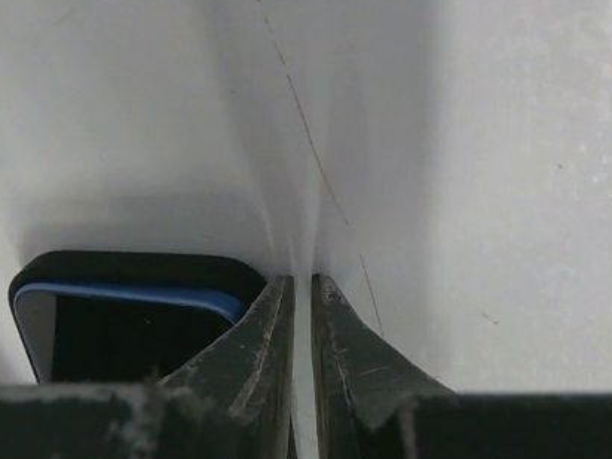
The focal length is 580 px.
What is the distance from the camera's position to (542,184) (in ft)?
0.410

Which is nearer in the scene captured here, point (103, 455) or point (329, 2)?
point (103, 455)

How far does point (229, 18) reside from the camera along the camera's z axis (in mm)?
123

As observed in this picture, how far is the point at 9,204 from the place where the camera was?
0.532 feet

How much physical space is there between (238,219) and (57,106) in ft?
0.173

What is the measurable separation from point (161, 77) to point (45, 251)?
0.225ft

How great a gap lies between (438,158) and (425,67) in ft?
0.066

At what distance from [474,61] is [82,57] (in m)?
0.088

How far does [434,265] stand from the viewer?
0.141 metres

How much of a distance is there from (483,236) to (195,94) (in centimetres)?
7.4

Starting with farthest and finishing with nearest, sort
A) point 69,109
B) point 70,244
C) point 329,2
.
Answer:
1. point 70,244
2. point 69,109
3. point 329,2

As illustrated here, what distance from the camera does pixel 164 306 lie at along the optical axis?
146mm

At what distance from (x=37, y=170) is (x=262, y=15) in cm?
7.6

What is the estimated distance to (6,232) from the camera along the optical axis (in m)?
0.168

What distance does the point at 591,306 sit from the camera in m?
0.137

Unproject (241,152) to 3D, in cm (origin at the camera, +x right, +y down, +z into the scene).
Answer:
(-1.5, -1.8, 13.8)

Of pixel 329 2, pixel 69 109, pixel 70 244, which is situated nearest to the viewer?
pixel 329 2

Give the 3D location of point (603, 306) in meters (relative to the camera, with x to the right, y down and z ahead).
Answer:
(0.070, 0.018, 0.136)

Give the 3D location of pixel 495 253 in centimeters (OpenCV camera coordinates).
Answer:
(4.4, 0.6, 13.5)

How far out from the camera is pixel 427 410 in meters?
0.036

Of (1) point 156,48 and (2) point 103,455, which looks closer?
(2) point 103,455

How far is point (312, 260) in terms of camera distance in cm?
14.8

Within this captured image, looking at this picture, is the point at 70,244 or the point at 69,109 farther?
the point at 70,244
